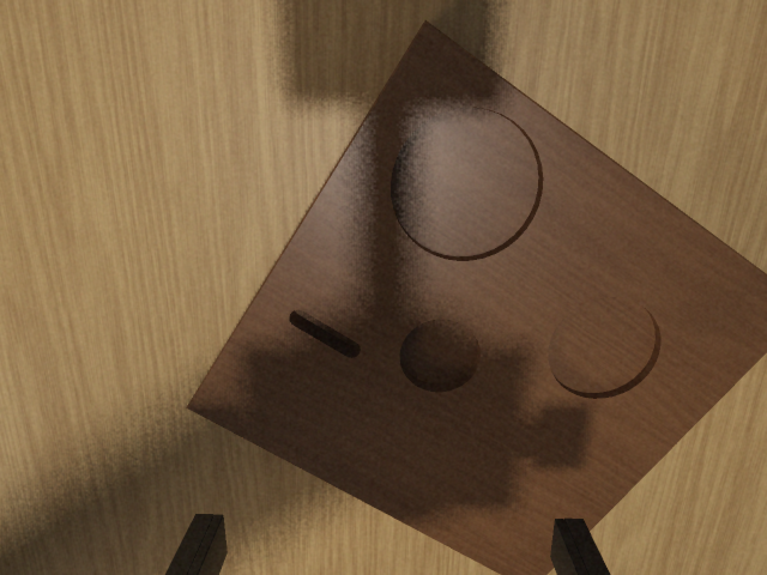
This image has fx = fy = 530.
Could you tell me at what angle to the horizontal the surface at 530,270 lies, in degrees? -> 0
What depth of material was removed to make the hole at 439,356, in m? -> 0.005
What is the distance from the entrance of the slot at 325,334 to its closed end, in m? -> 0.008
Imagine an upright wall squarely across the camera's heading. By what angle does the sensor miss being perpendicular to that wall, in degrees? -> 19
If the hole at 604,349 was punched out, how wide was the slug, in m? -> 0.032
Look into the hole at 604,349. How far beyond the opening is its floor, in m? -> 0.003
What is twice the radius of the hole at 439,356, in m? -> 0.023
